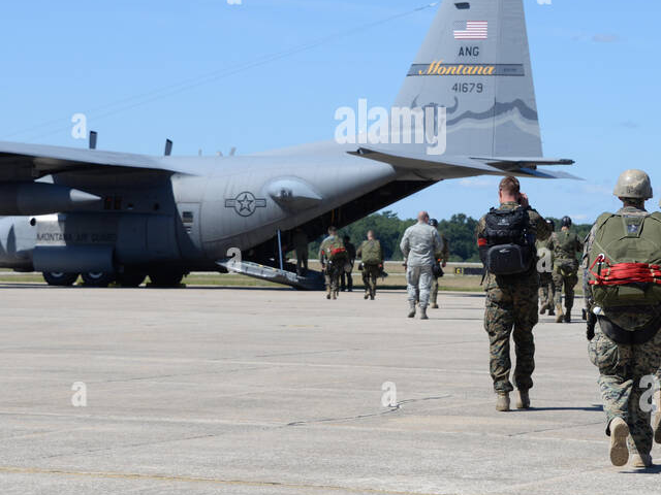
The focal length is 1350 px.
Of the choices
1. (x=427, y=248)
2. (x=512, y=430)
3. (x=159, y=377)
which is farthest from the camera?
(x=427, y=248)

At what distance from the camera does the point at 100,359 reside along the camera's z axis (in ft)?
55.6

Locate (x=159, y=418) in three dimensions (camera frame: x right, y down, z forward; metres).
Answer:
(-1.44, 1.44, 11.61)

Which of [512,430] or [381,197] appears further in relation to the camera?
[381,197]

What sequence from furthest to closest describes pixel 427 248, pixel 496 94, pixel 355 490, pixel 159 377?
1. pixel 496 94
2. pixel 427 248
3. pixel 159 377
4. pixel 355 490

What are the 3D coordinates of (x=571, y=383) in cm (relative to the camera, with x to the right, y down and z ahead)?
(267, 150, 1498)

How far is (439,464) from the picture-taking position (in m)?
9.28

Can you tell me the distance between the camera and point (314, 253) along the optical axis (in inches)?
2812

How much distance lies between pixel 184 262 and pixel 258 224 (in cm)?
348

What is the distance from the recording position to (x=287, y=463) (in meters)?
9.22

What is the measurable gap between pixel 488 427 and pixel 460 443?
1026mm

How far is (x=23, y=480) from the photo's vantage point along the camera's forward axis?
27.9 feet

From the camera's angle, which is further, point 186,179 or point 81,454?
point 186,179

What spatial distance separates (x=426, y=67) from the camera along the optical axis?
126ft

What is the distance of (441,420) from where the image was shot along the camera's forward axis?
11628 millimetres

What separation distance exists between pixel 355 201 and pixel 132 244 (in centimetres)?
670

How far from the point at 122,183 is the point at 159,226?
179cm

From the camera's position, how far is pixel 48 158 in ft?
124

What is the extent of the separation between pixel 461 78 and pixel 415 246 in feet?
38.7

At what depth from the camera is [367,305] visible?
105 ft

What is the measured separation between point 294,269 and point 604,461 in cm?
3556

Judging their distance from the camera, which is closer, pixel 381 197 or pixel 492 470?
pixel 492 470

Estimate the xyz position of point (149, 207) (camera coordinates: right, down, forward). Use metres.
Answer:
(-5.30, -1.17, 39.92)
